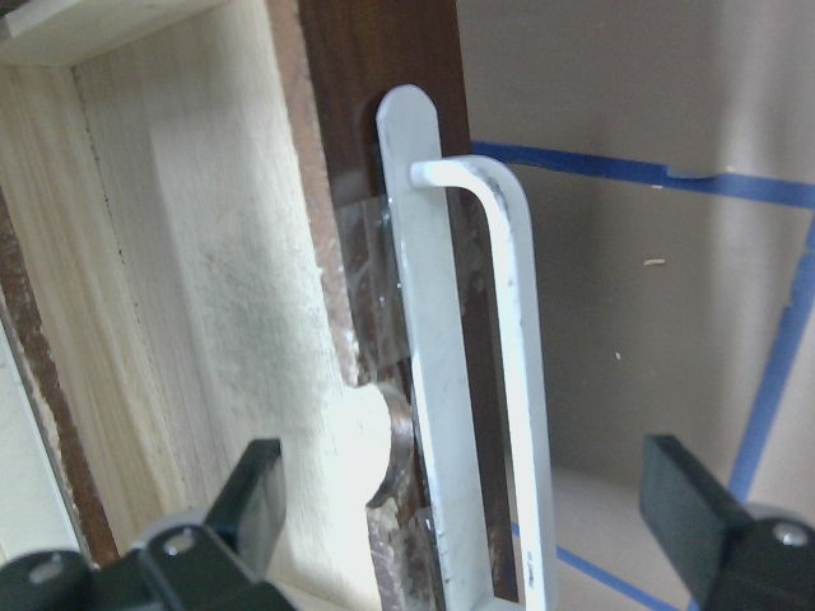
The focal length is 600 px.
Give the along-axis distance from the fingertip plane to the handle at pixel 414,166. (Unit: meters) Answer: 0.012 m
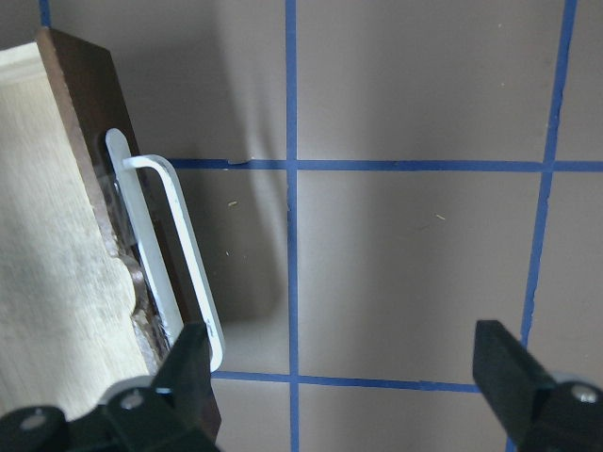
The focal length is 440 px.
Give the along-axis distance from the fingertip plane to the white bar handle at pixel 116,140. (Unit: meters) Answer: 0.143 m
